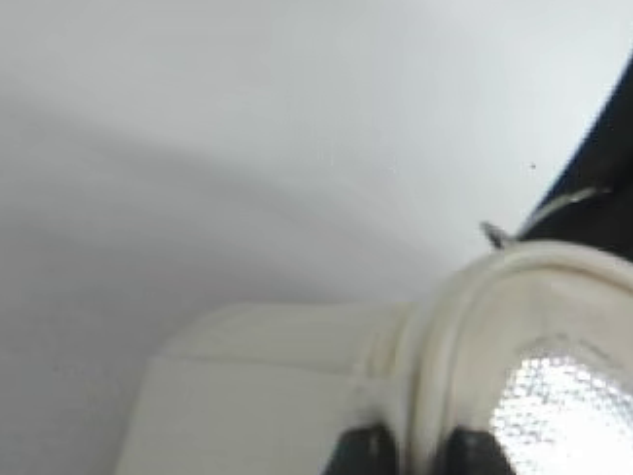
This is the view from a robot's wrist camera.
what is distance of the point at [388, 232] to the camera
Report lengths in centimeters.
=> Looks like 30.2 centimeters.
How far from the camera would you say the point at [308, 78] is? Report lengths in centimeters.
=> The point at [308, 78] sits about 30.6 centimeters away.
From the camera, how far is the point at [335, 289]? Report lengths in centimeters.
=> The depth is 29.5 centimeters.
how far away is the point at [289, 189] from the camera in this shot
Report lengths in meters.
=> The point at [289, 189] sits about 0.298 meters away.
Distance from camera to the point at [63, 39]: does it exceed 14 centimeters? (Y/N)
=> Y
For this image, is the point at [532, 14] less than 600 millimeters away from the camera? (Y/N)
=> Y
